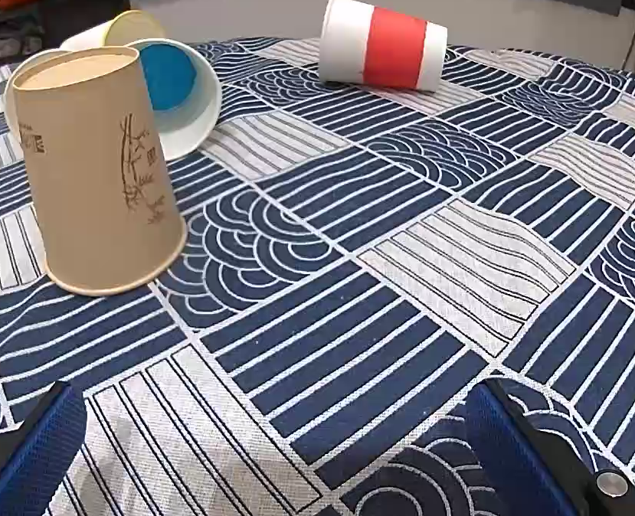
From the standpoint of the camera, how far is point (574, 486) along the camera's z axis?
6.8cm

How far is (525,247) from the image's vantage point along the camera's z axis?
0.652ft

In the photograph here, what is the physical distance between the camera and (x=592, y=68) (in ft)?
1.293

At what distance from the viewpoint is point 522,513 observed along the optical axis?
0.258 ft

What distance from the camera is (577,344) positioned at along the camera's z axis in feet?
0.516

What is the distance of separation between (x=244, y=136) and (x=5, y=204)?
154mm

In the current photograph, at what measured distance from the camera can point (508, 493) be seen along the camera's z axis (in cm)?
8.6

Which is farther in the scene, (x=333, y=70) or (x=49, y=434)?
(x=333, y=70)

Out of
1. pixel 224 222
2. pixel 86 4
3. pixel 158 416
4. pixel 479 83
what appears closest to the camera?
pixel 158 416

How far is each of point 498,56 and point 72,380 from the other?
1.571 ft

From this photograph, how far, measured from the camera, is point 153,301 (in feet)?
0.581

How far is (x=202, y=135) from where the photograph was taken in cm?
26.7

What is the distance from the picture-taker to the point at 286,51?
0.436 meters

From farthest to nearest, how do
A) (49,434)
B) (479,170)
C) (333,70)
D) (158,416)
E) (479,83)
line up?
(479,83)
(333,70)
(479,170)
(158,416)
(49,434)

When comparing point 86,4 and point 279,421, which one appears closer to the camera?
point 279,421

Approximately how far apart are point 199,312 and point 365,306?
0.062 m

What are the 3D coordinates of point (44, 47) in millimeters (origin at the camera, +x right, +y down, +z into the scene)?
(-581, -461, 821)

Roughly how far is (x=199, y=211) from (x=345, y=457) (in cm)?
14.1

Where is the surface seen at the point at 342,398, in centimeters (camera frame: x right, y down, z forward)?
(0.8, 4.4, 14.5)

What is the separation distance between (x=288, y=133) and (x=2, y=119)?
28.5cm

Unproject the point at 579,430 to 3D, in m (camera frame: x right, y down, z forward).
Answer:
(0.086, 0.055, 0.129)

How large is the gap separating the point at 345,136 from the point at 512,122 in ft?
0.414
